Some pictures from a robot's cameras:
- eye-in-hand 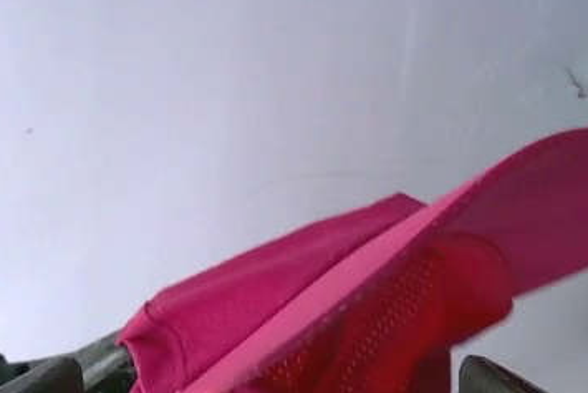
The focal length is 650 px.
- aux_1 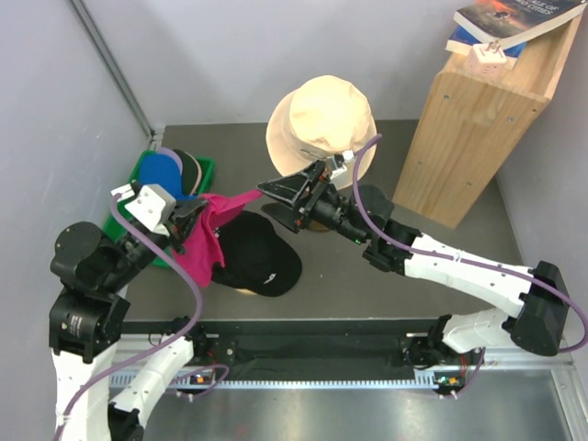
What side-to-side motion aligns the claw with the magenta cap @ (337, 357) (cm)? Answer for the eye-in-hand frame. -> 2.3 centimetres right.
